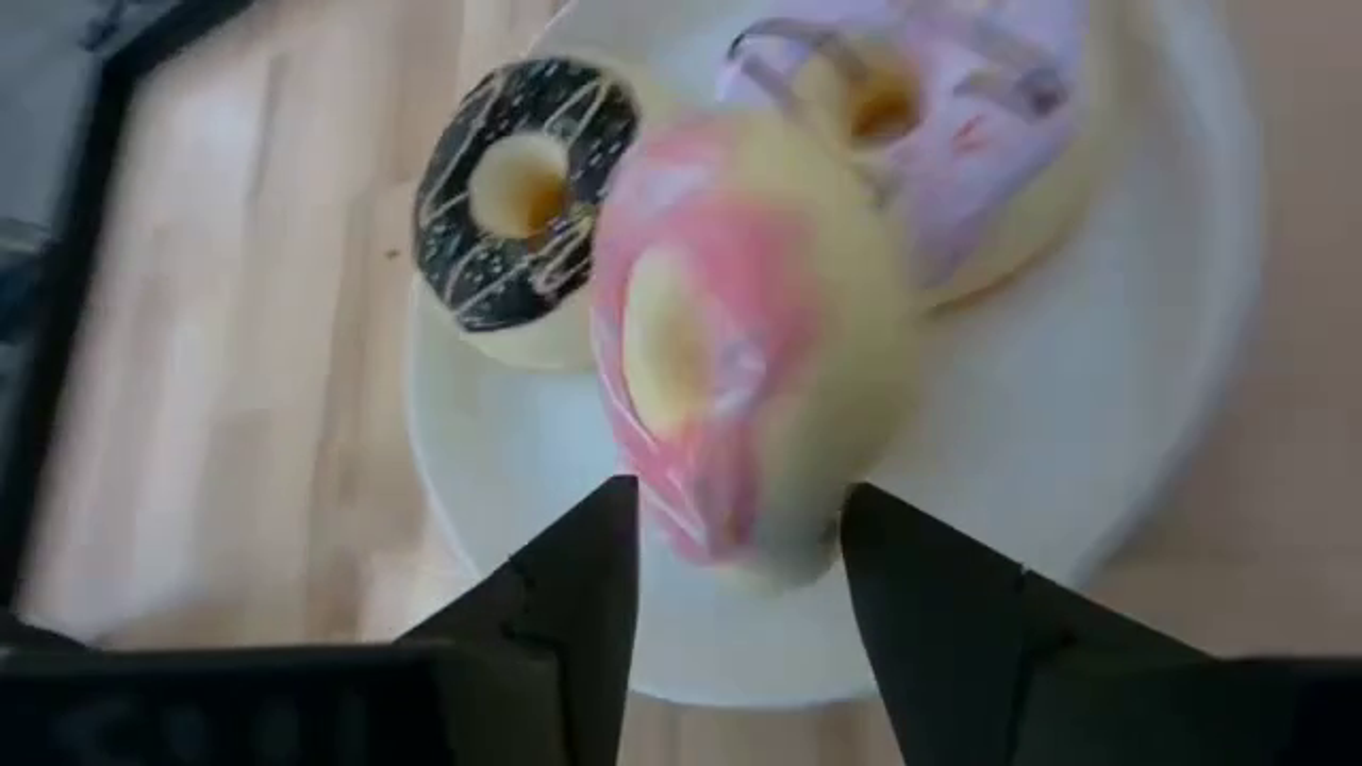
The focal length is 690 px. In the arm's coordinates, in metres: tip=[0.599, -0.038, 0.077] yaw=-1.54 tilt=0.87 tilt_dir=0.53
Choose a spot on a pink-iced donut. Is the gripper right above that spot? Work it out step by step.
Pink-iced donut: at (735, 360)
Spot straight below the gripper: (751, 512)
Error right in the image ≈ 0.008 m (as if seen from straight overhead; perspective puts the point's pixel left of the landing spot)
Error up in the image ≈ 0.016 m
Image right, in the arm's axes = (cos(yaw), sin(yaw)) = (cos(-1.54), sin(-1.54)) = (0.031, -1.000)
Image up, in the arm's axes = (-sin(yaw), cos(yaw)) = (1.000, 0.031)
Move = error right · image right + error up · image up = 0.008 · (0.031, -1.000) + 0.016 · (1.000, 0.031) = (0.016, -0.008) m
New position = tip + move = (0.599, -0.038) + (0.016, -0.008) = (0.615, -0.046) m
Distance to move = √(0.016² + (-0.008)²) = 0.018 m
Lined up (within 0.02 m)? 0.018 < 0.02, so yes
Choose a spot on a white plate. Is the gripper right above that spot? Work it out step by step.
White plate: at (1148, 384)
Spot straight below the gripper: (751, 512)
Error right in the image ≈ 0.061 m
Error up in the image ≈ 0.023 m
Image right, in the arm's axes = (cos(yaw), sin(yaw)) = (cos(-1.54), sin(-1.54)) = (0.031, -1.000)
Image up, in the arm's axes = (-sin(yaw), cos(yaw)) = (1.000, 0.031)
Move = error right · image right + error up · image up = 0.061 · (0.031, -1.000) + 0.023 · (1.000, 0.031) = (0.025, -0.060) m
New position = tip + move = (0.599, -0.038) + (0.025, -0.060) = (0.624, -0.098) m
Distance to move = √(0.025² + (-0.060)²) = 0.065 m
Lined up (within 0.02 m)? 0.065 ≥ 0.02, so no
